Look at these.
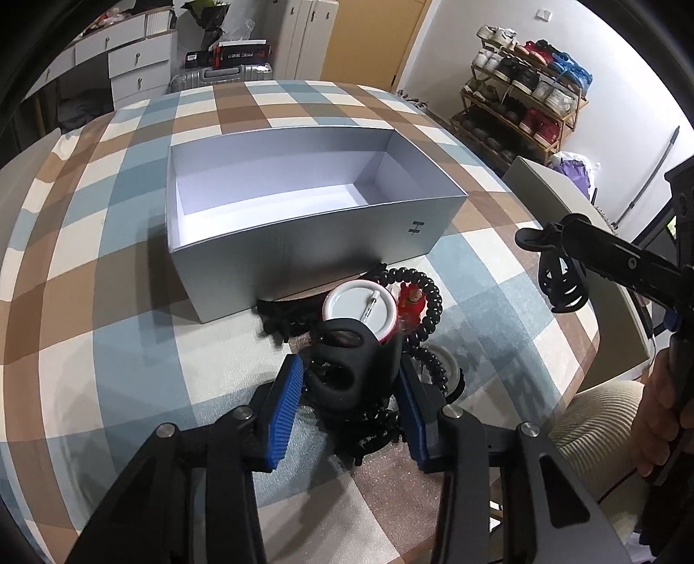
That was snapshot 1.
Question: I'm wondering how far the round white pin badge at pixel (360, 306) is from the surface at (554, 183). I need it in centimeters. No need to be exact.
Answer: 49 centimeters

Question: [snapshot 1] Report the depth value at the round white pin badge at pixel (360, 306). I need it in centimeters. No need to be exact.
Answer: 15 centimeters

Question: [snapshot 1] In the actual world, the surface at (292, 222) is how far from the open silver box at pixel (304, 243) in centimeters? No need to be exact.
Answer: 2 centimeters

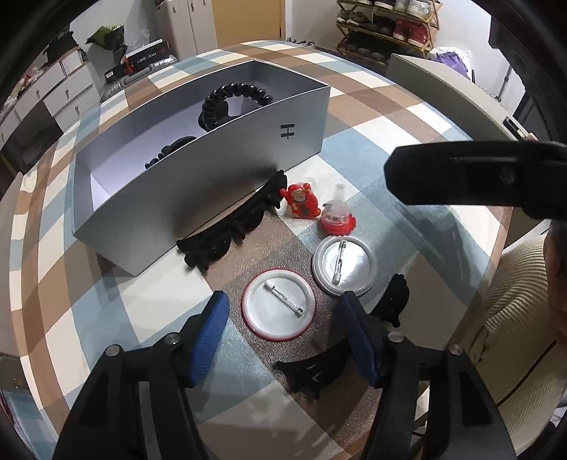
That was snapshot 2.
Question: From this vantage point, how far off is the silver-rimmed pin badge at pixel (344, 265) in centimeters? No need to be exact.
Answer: 13 centimeters

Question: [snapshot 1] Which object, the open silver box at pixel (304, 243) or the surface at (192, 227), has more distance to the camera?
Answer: The surface at (192, 227)

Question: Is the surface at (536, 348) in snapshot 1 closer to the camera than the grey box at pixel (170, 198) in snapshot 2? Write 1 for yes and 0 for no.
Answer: 0

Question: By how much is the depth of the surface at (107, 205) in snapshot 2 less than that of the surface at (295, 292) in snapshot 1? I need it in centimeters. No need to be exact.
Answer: 8 centimeters

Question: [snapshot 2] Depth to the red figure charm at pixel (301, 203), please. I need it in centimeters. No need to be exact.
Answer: 14 centimeters

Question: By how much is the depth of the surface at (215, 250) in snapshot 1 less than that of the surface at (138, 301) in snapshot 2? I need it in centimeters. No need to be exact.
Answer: 2 centimeters

